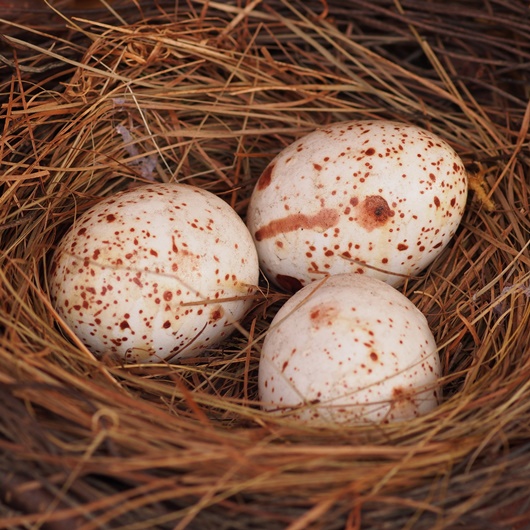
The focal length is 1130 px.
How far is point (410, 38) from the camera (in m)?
0.116
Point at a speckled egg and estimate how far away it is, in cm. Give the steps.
Position in the image: (357, 204)
Endpoints: (251, 232), (465, 174)
Span in pixels = √((465 - 251)² + (232 - 174)²) = 222 px
Physical span ≈ 2.0 cm
Distance = focal length · physical span / span in pixels = 1130 · 2.0 / 222 = 10.2 cm
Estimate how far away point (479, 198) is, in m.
0.108
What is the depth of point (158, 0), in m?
0.114
